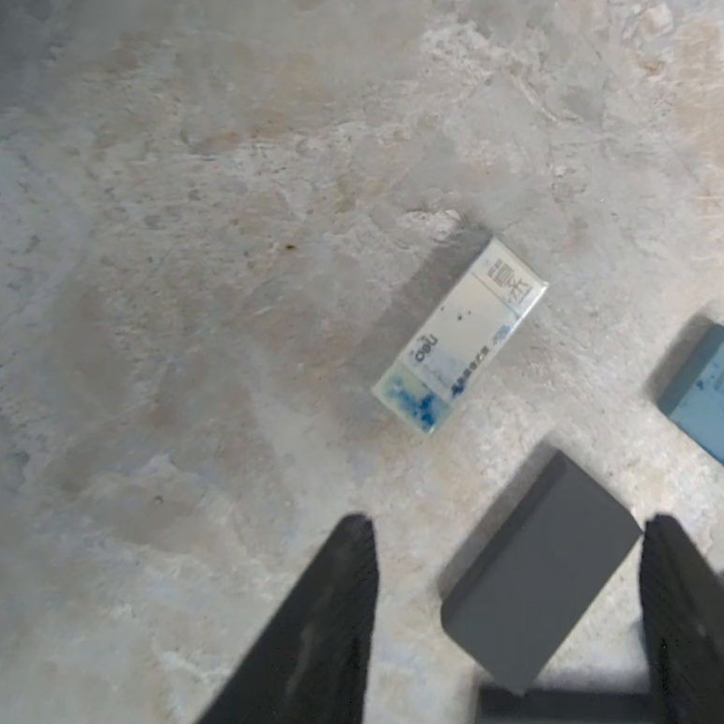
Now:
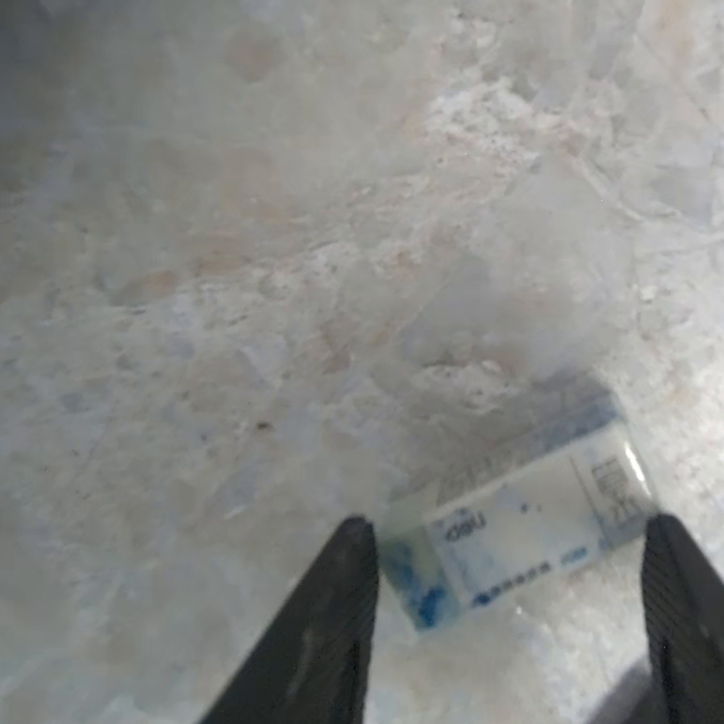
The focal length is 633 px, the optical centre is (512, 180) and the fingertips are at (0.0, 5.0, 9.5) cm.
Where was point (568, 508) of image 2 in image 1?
[497, 312]
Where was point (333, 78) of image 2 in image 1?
[360, 12]
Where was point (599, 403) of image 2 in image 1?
[525, 244]
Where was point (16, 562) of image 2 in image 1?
[92, 341]
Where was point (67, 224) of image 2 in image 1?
[165, 95]
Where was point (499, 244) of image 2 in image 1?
[462, 130]
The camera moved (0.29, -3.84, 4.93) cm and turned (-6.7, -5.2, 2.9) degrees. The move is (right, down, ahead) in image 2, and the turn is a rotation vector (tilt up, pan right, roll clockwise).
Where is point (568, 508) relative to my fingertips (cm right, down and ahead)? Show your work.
Same point in image 1: (497, 312)
Lens distortion: small
With the camera's turn undone = (497, 312) rotated by (6.7, 5.2, -2.9) degrees = (559, 236)
Shift in y = 236 - 508 = -272 px
Pixels from centre = 236 - 180 = 56 px
Depth = (focal length × move down - pixels from centre × move ahead) / shift = (633 × (-3.84) - 56 × 4.93) / (-272) = (-2430.72 - 276.08) / (-272) = -2706.8 / (-272) = 10.0 cm
Right of the camera ≈ 0.9 cm
Down from the camera ≈ 4.8 cm
Offset = (right, down, depth) - fingertips = (0.9, 4.8, 10.0) - (0.0, 5.0, 9.5) = (0.9, -0.2, 0.5) cm
Between the fingers? yes
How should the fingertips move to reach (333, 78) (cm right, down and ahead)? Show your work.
Same point in image 1: (360, 12)
Lens distortion: small
With the camera's turn undone = (360, 12) rotated by (6.7, 5.2, -2.9) degrees = (405, -59)
Shift in y = -59 - 78 = -137 px
Pixels from centre = -59 - 180 = -239 px
Depth = (focal length × move down - pixels from centre × move ahead) / shift = (633 × (-3.84) - (-239) × 4.93) / (-137) = (-2430.72 - (-1178.27)) / (-137) = -1252.45 / (-137) = 9.1 cm
Right of the camera = (x - centre x) × depth / focal length = (333 - 512) × 9.1 / 633 = -2.6 cm
Down from the camera = (y - centre y) × depth / focal length = (78 - 180) × 9.1 / 633 = -1.5 cm
Offset = (right, down, depth) - fingertips = (-2.6, -1.5, 9.1) - (0.0, 5.0, 9.5) = (-2.6, -6.5, -0.4) cm
Between the fingers? no
